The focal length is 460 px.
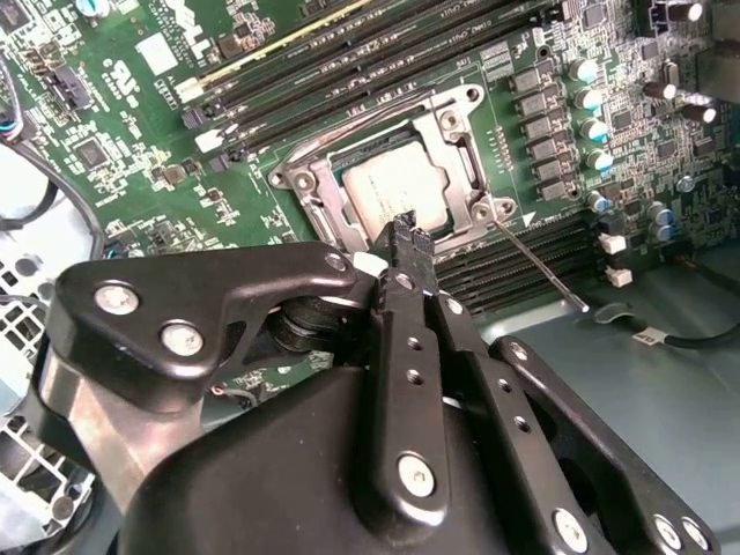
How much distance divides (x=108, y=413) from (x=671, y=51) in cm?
23.2

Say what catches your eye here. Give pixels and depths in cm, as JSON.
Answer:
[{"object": "cpu", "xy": [387, 191], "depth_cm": 20.9}, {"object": "cover", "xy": [451, 152], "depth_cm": 20.0}]

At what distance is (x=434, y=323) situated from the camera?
121 millimetres

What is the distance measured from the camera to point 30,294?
24.9cm

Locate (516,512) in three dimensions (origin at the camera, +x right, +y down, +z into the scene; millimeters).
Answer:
(22, 36, 68)

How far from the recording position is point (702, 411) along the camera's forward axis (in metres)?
0.172

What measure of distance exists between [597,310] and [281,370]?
0.584 ft

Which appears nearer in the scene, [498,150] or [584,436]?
[584,436]

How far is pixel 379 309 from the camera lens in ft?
0.352

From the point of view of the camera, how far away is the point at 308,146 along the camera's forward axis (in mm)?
205

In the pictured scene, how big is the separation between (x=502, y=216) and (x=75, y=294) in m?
0.191

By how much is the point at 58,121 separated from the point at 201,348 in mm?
190

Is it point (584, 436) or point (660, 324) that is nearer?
point (584, 436)

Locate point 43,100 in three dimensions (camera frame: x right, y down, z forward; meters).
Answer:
(-0.142, -0.076, 0.197)

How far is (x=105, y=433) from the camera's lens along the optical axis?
0.212 ft

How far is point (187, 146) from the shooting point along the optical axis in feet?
0.679

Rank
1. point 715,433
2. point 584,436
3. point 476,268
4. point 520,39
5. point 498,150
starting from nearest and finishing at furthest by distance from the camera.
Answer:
point 584,436 → point 715,433 → point 520,39 → point 498,150 → point 476,268

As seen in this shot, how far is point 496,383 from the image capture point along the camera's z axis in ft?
0.308
